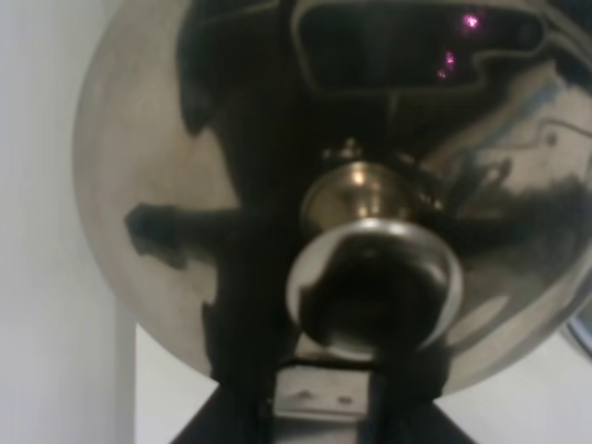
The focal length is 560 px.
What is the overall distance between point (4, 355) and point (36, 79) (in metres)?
0.158

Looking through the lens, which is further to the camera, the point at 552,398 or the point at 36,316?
the point at 36,316

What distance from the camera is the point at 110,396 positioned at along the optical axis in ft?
1.161

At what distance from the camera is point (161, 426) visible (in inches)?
12.81

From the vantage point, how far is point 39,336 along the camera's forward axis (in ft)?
1.107

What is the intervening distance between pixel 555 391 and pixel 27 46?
1.045 ft

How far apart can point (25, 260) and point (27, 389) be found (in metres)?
0.077

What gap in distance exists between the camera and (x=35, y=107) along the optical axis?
32.5cm

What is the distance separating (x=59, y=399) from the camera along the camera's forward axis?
35.4 cm

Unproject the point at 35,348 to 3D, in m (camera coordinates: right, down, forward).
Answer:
(-0.157, 0.072, 0.336)

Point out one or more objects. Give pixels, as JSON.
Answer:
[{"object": "teapot", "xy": [139, 148]}]

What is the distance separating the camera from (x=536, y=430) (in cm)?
22.8

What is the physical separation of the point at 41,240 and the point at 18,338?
0.057m

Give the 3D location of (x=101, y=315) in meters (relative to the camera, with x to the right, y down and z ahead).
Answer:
(-0.125, 0.056, 0.355)

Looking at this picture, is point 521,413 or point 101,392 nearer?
point 521,413

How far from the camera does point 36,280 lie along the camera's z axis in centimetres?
33.3

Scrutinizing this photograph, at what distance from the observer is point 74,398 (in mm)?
362
